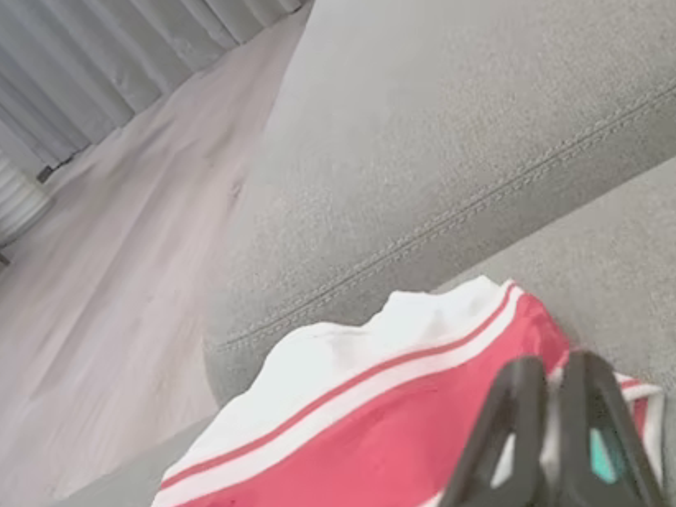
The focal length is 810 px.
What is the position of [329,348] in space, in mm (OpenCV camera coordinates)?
(-2, 34, 296)

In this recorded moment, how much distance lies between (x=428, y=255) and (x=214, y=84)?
2982 mm

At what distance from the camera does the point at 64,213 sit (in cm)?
320.8

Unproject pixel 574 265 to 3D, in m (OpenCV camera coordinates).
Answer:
(0.084, 0.004, 0.284)

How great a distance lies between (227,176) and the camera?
7.307 ft

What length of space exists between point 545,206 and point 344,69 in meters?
0.319

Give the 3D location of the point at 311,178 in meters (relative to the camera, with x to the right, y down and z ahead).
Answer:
(-0.016, -0.052, 0.594)

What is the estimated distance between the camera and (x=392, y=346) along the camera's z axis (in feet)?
0.912

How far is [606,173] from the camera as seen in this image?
44.2cm

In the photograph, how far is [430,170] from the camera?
505 millimetres

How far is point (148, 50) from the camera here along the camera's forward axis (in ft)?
12.453

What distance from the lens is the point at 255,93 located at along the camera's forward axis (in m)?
2.781

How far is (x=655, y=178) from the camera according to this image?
0.305 meters

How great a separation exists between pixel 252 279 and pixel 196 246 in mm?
1407

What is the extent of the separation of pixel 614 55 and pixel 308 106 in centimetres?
33.3

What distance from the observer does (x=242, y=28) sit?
369.0 centimetres
